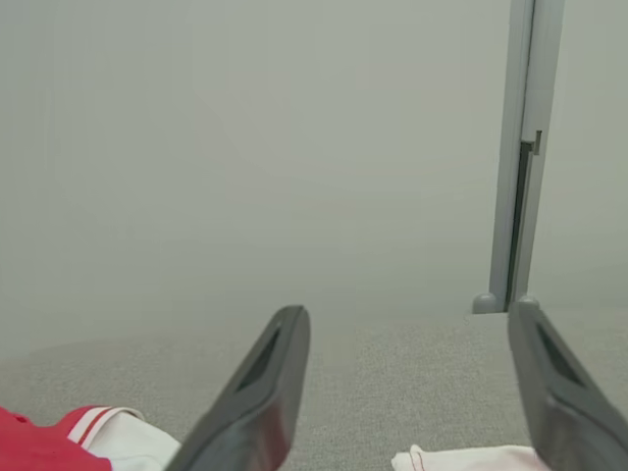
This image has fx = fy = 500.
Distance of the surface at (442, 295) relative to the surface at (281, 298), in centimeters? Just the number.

26.2

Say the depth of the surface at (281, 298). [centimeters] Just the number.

82.6

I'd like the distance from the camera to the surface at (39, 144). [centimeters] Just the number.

78.3

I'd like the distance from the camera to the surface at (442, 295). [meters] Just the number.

0.798

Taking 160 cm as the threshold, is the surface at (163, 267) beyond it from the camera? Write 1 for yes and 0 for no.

0

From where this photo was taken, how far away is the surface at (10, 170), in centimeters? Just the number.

79.9

